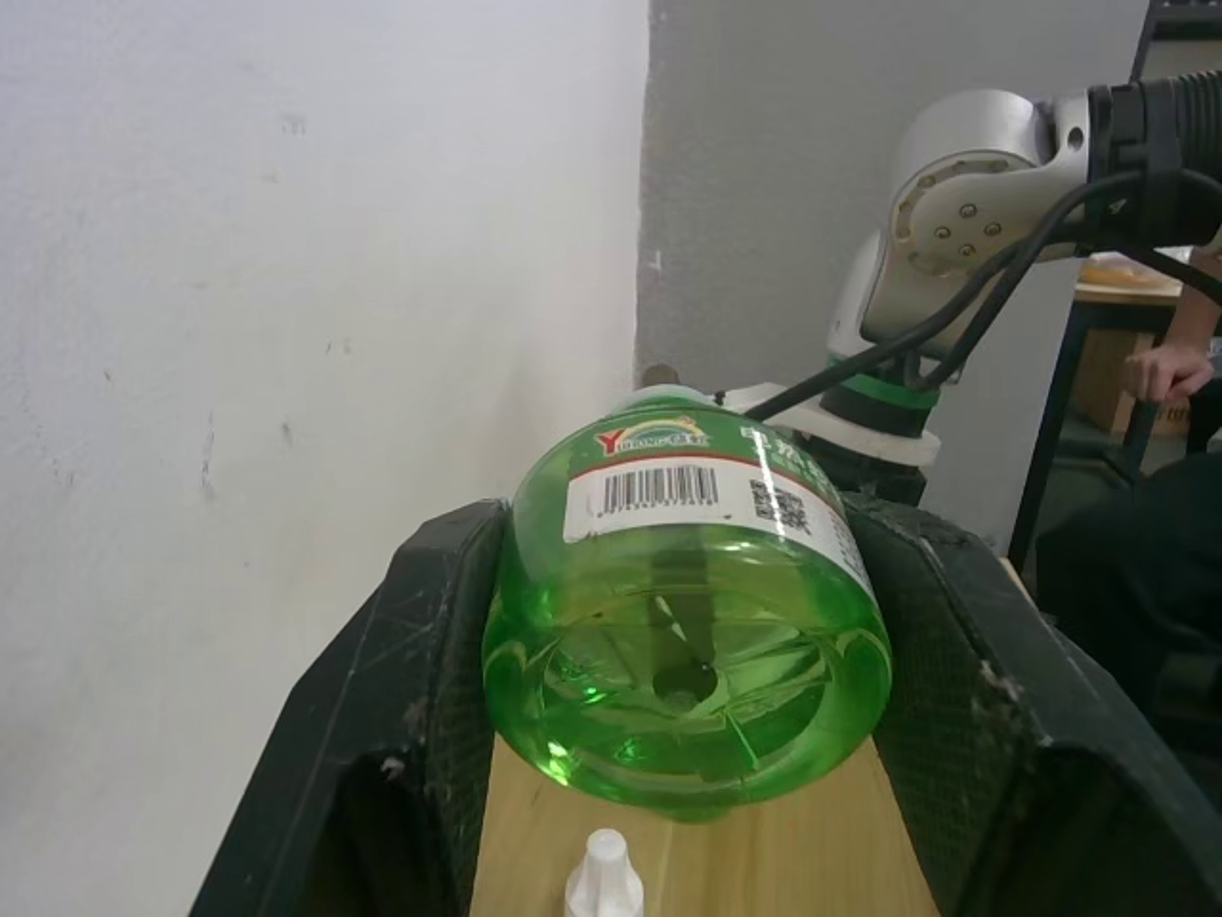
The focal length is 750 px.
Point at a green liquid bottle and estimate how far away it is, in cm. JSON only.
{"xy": [690, 654], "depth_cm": 7.6}
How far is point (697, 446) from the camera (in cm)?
8.2
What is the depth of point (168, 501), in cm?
17.8
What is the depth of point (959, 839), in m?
0.07
